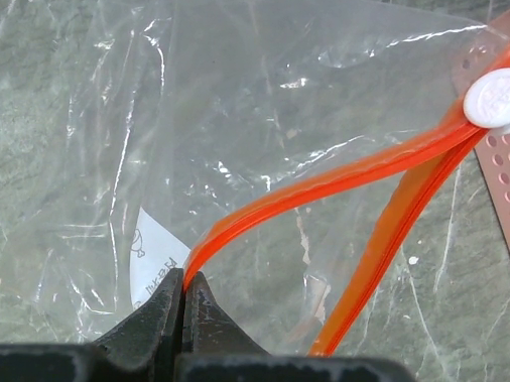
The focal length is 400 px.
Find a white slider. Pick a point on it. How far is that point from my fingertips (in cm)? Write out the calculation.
Where the fingertips would meet: pixel (207, 281), depth ≈ 14.9 cm
White slider: pixel (499, 98), depth ≈ 10.5 cm
Forward = object depth − fingertip depth = 10.5 − 14.9 = -4.4 cm
Right of the fingertips ≈ 7.8 cm
Down from the fingertips ≈ -5.5 cm
Total distance = √(forward² + right² + down²) = √((-4.4)² + 7.8² + (-5.5)²) = 10.5 cm
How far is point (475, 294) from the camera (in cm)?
32.0
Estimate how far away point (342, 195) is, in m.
0.31
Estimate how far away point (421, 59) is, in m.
0.30
